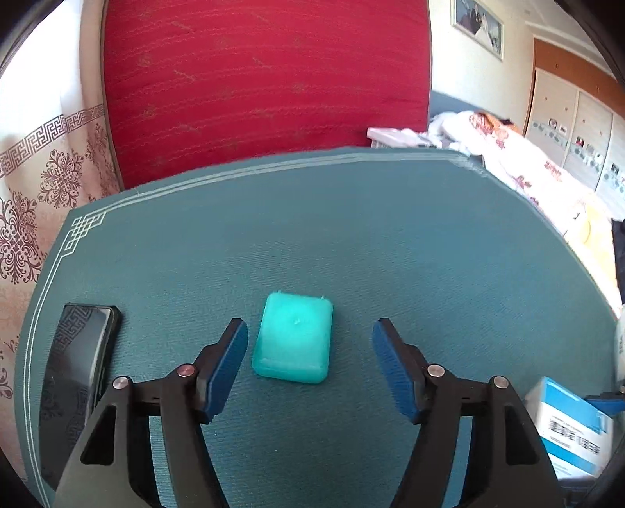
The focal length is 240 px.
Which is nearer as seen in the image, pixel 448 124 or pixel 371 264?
pixel 371 264

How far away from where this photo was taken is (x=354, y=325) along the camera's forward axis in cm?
14.1

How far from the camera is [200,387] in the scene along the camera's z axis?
6.7 centimetres

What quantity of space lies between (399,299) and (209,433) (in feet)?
0.466

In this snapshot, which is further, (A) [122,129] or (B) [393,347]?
(A) [122,129]

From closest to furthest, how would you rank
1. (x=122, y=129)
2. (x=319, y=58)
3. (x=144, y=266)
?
1. (x=144, y=266)
2. (x=122, y=129)
3. (x=319, y=58)

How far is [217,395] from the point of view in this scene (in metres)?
0.070

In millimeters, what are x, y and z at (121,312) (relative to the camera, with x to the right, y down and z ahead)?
(-134, 37, 133)

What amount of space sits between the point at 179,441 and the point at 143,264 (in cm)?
16.7

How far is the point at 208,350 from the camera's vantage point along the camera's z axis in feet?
0.282

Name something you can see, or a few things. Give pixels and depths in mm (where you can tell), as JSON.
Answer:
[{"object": "black phone", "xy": [76, 374]}, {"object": "teal table mat", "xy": [351, 242], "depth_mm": 192}, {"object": "patterned curtain", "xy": [43, 176]}, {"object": "turquoise plastic case", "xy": [293, 340], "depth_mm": 116}]

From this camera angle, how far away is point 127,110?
57.0cm

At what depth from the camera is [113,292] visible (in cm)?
14.4

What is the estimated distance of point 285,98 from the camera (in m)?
0.833

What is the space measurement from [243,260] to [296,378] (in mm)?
97

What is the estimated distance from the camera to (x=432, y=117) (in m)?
1.311

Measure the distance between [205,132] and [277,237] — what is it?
2.762 ft

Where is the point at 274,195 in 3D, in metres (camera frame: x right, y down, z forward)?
(-0.033, -0.068, 0.239)
